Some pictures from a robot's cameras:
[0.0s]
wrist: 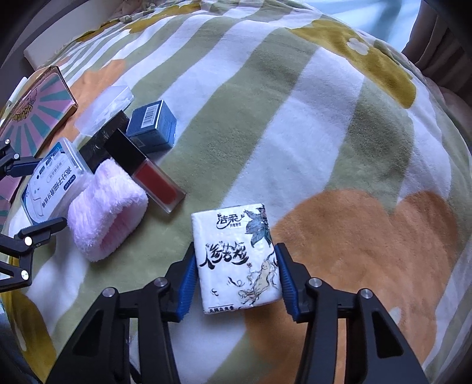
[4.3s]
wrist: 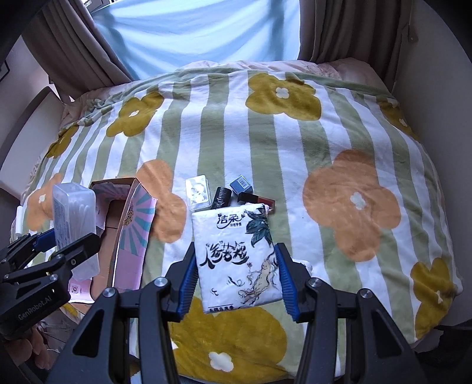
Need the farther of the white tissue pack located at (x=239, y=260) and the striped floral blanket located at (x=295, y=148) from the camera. The striped floral blanket
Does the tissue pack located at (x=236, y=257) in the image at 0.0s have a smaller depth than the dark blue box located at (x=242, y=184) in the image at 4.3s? Yes
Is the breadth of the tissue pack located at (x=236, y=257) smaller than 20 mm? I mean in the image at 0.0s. No
